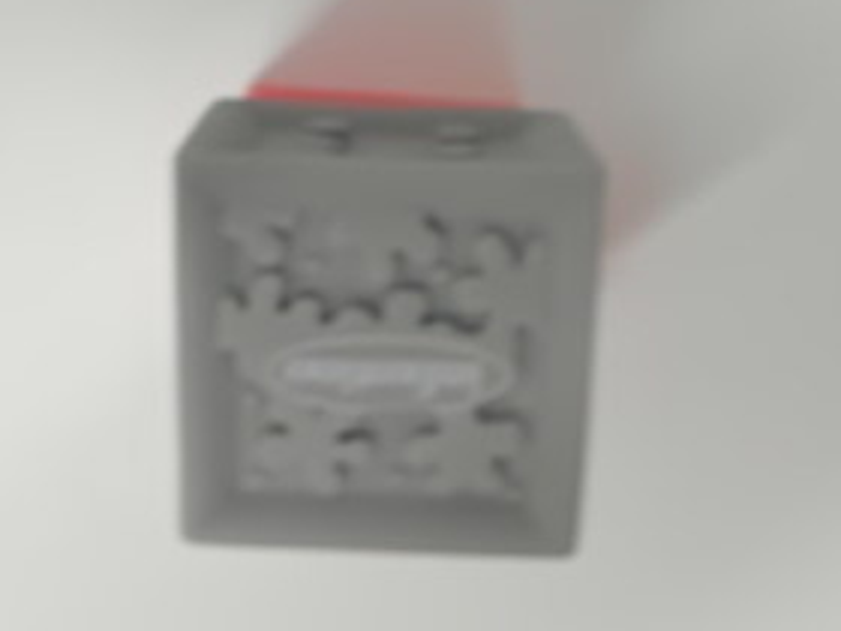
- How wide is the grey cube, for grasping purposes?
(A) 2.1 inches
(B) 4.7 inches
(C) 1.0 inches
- A
